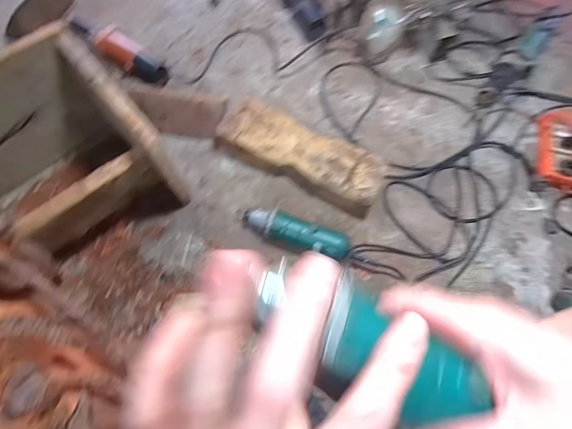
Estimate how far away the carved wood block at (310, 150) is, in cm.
66.2
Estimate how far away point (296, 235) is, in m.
0.578
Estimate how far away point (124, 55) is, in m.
0.782
